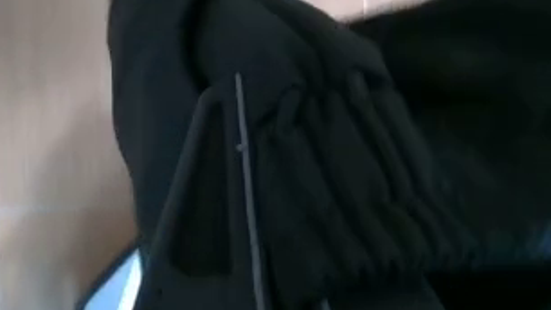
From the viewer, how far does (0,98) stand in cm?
112.2

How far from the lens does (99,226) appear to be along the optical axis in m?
1.194

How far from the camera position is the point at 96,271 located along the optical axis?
1198 mm

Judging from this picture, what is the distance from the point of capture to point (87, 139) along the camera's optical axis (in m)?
1.174

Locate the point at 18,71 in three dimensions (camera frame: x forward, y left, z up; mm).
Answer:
(1129, 509, 167)

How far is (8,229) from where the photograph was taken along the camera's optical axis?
1.143 meters

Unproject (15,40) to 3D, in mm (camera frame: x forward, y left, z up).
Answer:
(1122, 516, 227)

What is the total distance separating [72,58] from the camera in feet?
3.789

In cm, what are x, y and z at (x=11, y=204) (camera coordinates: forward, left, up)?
(114.2, 52.4, -9.9)

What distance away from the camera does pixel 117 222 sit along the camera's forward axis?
1204 millimetres

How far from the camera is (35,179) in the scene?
1151 mm

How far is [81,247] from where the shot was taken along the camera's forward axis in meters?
1.187
